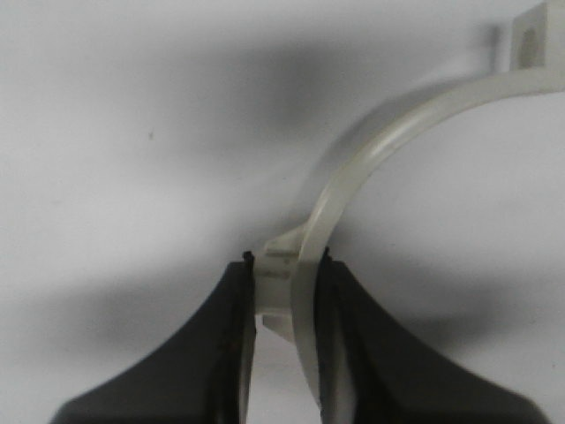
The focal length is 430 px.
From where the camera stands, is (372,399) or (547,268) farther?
(547,268)

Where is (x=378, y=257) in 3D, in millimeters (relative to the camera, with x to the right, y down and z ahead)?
(31, 21, 141)

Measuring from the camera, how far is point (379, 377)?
0.218 ft

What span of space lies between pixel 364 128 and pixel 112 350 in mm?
105

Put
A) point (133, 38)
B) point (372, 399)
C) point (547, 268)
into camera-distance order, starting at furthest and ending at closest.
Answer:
point (547, 268), point (133, 38), point (372, 399)

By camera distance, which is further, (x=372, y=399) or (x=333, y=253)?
(x=333, y=253)

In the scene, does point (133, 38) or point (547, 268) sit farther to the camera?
point (547, 268)

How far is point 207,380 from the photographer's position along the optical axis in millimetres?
65

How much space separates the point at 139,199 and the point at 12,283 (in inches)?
1.79

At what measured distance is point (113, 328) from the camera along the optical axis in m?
0.137

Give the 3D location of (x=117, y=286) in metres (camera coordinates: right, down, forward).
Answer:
(-0.051, 0.029, 0.135)

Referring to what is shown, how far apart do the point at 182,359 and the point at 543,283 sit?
131 mm

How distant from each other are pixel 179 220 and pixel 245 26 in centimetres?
6.1

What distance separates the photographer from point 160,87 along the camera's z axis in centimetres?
12.7

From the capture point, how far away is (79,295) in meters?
0.134

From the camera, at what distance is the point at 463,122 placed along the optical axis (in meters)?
0.137

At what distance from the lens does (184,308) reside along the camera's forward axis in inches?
5.44

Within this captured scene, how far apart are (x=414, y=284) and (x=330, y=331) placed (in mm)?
54

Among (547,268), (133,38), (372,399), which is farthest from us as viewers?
(547,268)

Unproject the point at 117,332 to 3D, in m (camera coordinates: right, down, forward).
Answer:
(-0.052, 0.044, 0.137)

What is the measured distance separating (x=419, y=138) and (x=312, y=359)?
0.244ft

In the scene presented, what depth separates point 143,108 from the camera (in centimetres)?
12.7

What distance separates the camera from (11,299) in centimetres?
13.2
